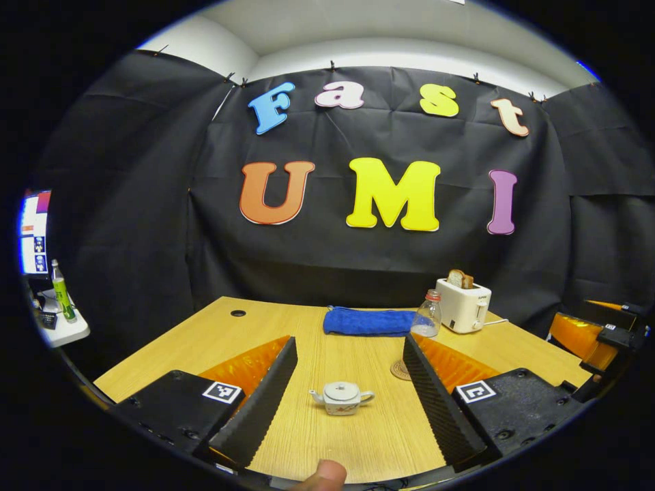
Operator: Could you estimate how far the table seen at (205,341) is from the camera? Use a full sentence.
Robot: The distance from the camera to the table seen at (205,341) is 44.6 cm.
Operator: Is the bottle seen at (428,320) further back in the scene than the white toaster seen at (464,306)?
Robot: No
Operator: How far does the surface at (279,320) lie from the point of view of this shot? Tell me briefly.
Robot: The surface at (279,320) sits 64.7 cm from the camera.
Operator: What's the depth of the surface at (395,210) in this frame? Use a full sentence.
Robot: In camera coordinates, the surface at (395,210) has a depth of 73.3 cm.
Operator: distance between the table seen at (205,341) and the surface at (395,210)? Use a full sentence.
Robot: The surface at (395,210) lies at a distance from the table seen at (205,341) of about 75.2 cm.
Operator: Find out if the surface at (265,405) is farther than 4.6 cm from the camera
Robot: Yes
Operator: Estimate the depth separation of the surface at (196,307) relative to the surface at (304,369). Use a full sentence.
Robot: In this image, the surface at (196,307) is behind the surface at (304,369) by roughly 42.1 cm.
